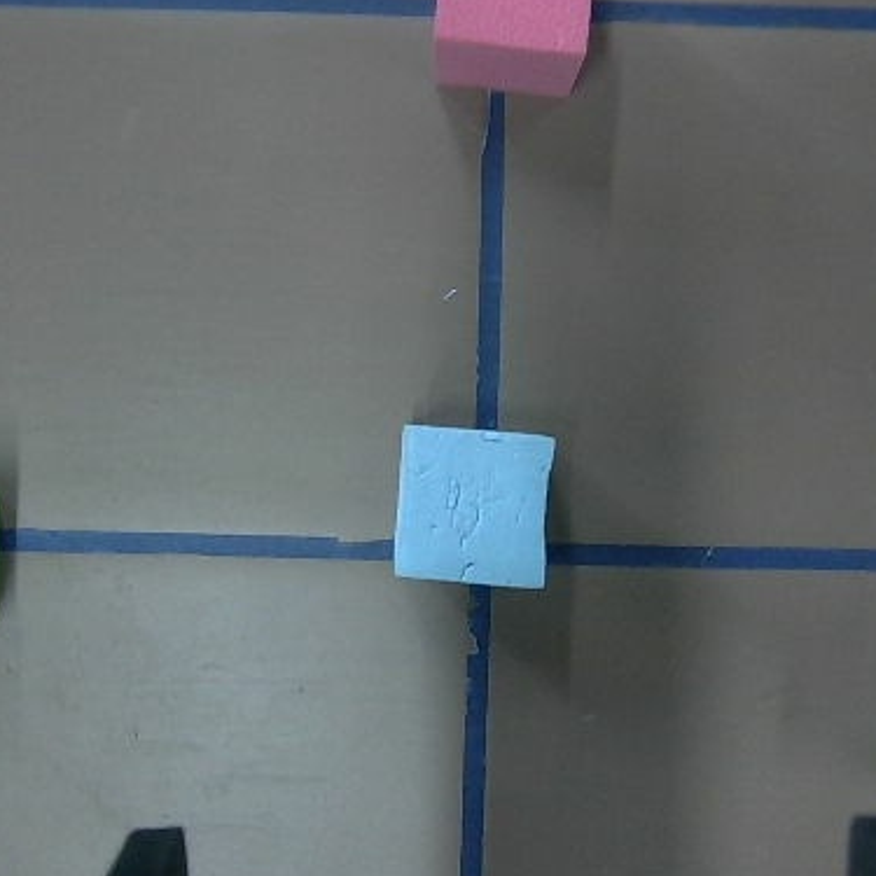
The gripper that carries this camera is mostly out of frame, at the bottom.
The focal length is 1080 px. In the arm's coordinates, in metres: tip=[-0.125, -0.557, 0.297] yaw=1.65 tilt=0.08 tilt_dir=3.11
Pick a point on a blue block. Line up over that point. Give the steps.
Blue block: at (470, 524)
Where the gripper would land: (459, 583)
Gap right in the image: about 0.005 m
Gap up in the image: about 0.023 m
Image right, in the arm's axes = (cos(yaw), sin(yaw)) = (cos(1.65), sin(1.65)) = (-0.079, 0.997)
Image up, in the arm's axes = (-sin(yaw), cos(yaw)) = (-0.997, -0.079)
Move = gap right * image right + gap up * image up = 0.005 * (-0.079, 0.997) + 0.023 * (-0.997, -0.079) = (-0.023, 0.003) m
New position = tip + move = (-0.125, -0.557) + (-0.023, 0.003) = (-0.148, -0.554) m
Length of the move = sqrt((-0.023)^2 + 0.003^2) = 0.023 m
Lined up to begin with (within 0.02 m)? 0.023 >= 0.02, so no
